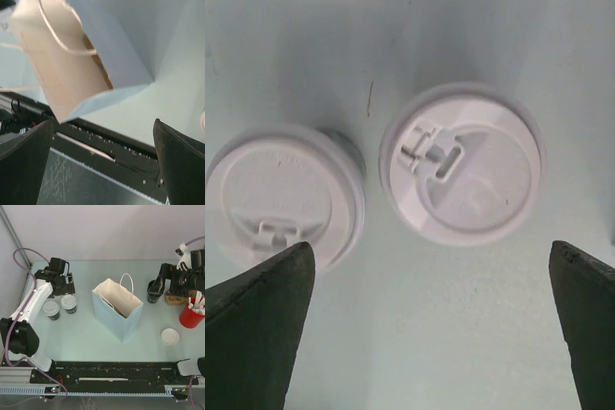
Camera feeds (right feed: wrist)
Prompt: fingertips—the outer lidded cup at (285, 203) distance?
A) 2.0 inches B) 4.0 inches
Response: B

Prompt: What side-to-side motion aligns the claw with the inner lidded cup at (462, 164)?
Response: 0.6 inches right.

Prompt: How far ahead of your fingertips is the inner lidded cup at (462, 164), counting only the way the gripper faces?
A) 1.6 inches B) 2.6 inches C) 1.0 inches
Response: B

